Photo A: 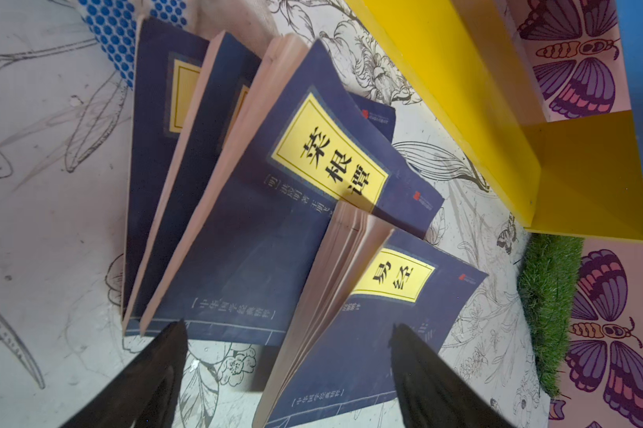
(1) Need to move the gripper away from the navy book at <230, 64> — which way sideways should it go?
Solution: right
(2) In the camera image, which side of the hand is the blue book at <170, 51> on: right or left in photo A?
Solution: left
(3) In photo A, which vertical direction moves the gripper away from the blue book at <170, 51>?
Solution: down
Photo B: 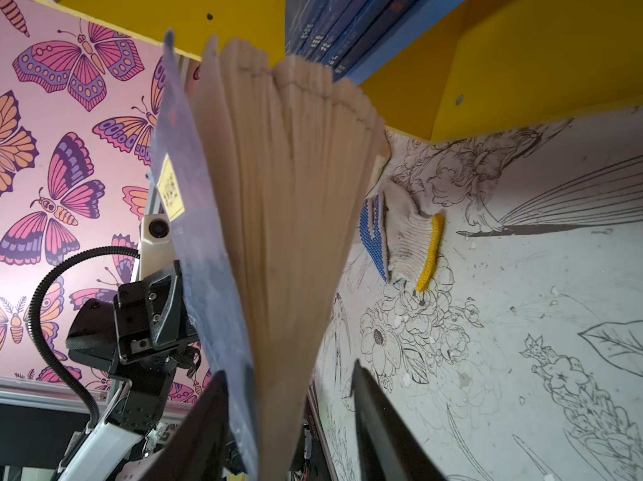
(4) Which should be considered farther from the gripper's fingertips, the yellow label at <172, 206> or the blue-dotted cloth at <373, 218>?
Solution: the blue-dotted cloth
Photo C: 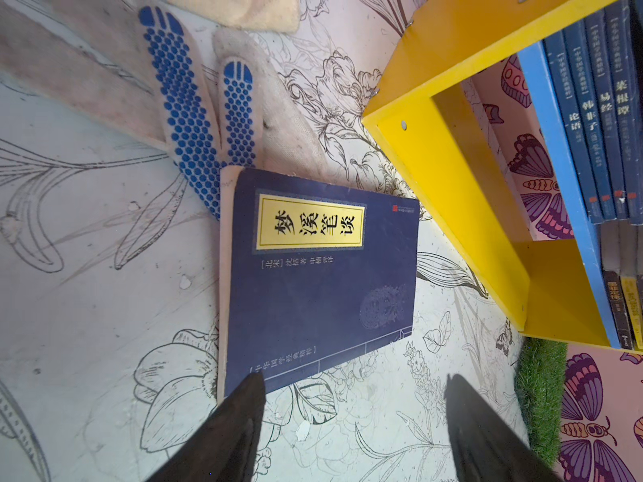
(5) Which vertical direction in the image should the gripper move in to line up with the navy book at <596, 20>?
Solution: up
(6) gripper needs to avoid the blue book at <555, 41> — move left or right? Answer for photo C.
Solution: left
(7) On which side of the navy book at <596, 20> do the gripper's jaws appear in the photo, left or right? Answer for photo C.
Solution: left
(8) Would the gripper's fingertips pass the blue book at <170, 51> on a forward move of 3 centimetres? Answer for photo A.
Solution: no
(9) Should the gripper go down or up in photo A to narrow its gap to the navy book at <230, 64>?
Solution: up
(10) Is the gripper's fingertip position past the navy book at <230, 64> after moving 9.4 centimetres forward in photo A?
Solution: yes
